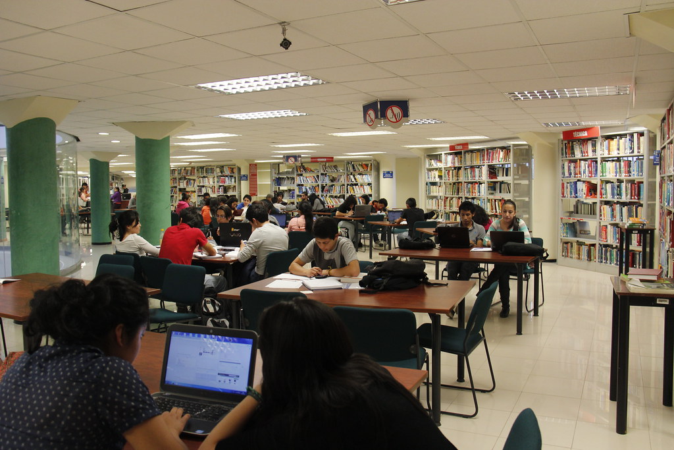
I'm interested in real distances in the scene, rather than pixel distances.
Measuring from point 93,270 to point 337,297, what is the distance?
7.65 metres

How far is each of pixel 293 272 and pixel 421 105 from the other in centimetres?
380

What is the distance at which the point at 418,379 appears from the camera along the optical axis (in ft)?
7.16

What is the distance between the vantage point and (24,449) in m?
1.33

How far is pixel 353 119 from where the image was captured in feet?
28.6

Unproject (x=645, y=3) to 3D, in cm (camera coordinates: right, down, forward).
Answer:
(190, -136, 331)

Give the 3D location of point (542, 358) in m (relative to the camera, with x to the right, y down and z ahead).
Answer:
(1.82, 1.19, 4.77)

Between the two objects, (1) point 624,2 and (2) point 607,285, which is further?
(2) point 607,285

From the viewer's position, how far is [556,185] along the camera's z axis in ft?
35.2

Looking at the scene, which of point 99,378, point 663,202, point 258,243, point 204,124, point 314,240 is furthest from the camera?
point 204,124

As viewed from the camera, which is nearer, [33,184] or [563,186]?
[33,184]

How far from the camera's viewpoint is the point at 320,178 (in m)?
20.3

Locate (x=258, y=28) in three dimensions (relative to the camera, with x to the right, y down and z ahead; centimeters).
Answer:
(-56, -140, 382)

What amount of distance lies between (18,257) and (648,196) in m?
9.33

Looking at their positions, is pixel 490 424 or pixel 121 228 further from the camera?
pixel 121 228

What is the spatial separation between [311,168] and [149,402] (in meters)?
19.2

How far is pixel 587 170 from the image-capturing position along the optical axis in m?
10.0

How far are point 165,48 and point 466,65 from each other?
8.75 feet

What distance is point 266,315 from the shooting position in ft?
4.52

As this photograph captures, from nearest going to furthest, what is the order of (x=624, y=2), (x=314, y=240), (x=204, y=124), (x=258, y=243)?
(x=624, y=2), (x=314, y=240), (x=258, y=243), (x=204, y=124)

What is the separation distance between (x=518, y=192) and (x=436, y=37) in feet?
26.9

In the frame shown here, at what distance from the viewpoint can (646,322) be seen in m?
6.09

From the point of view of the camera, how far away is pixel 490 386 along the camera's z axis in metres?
4.14
